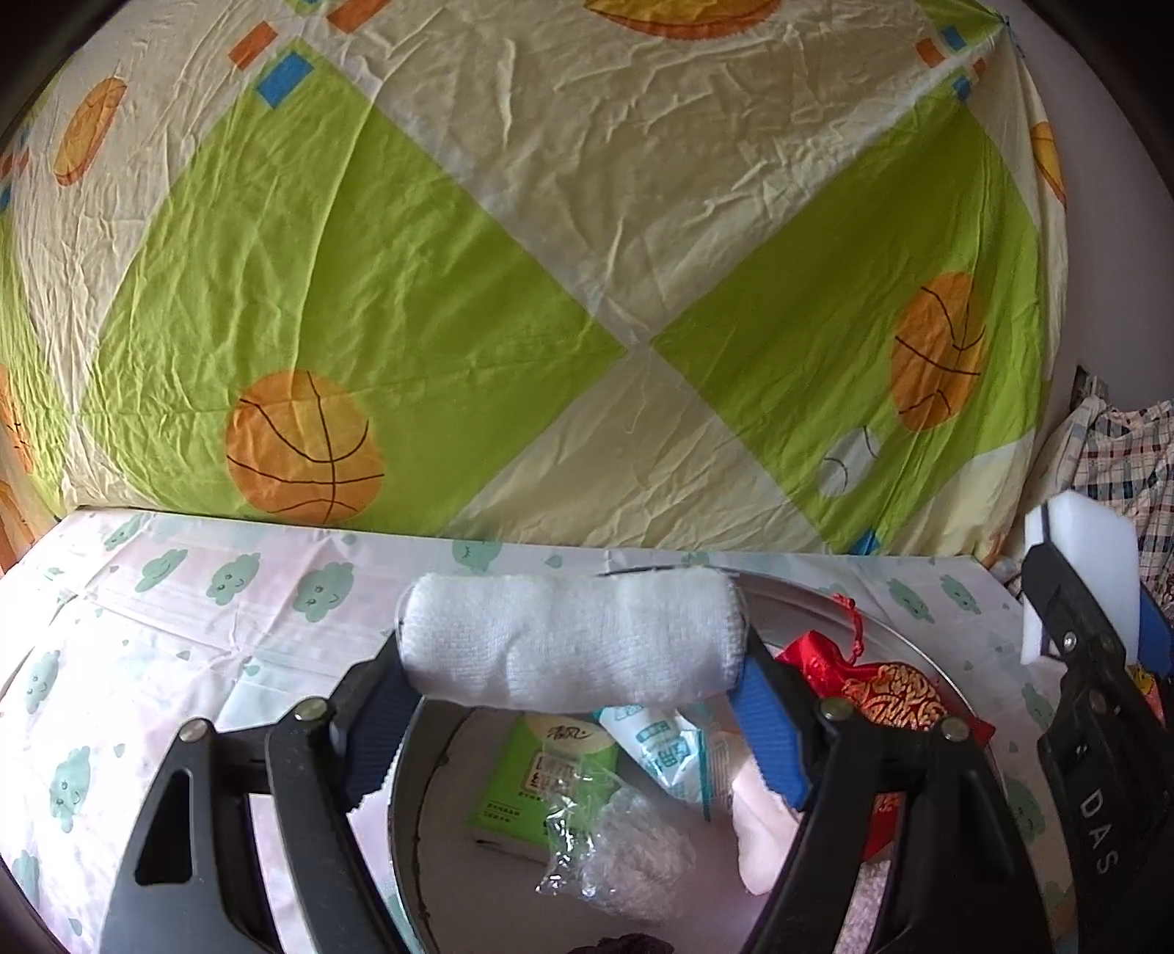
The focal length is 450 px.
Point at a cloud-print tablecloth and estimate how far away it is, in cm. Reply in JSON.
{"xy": [221, 602], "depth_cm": 25.8}
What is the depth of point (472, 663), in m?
0.09
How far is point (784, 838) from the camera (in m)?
0.11
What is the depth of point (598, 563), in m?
0.35
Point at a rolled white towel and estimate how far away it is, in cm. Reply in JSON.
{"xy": [514, 639], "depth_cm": 9.1}
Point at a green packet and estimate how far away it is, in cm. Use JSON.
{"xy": [544, 778], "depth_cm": 15.8}
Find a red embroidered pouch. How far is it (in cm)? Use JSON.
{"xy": [892, 694], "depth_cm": 14.2}
